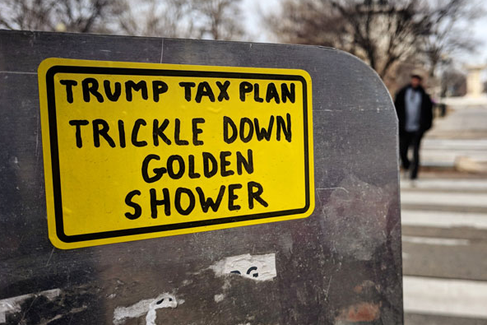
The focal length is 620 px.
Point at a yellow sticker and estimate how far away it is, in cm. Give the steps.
Pixel: (171, 150)
Opposite edges: (45, 152), (312, 145)
Size in the image = sqrt((312 - 45)^2 + (152 - 145)^2) = 267 px
Physical size: about 14.5 cm
Depth = focal length * physical size / size in the image = 620 * 14.5 / 267 = 33.7 cm
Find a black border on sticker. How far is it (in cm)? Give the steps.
Pixel: (173, 75)
Opposite edges: (50, 151), (309, 144)
Size in the image = sqrt((309 - 50)^2 + (151 - 144)^2) = 259 px
Physical size: about 13.5 cm
Depth = focal length * physical size / size in the image = 620 * 13.5 / 259 = 32.3 cm
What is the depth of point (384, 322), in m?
0.384
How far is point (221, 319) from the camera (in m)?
0.350
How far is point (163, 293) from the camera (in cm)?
34.0
